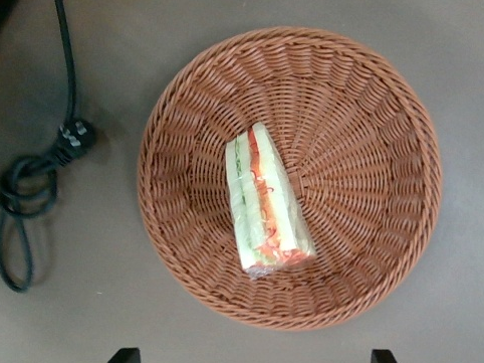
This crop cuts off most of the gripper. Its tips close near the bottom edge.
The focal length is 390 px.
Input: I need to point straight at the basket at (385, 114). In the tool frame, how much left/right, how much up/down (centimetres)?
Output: 10.8 to the right, 12.6 up
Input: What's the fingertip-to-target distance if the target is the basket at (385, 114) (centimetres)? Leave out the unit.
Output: 28.9
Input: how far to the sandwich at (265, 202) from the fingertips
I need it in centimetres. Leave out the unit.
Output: 18.5
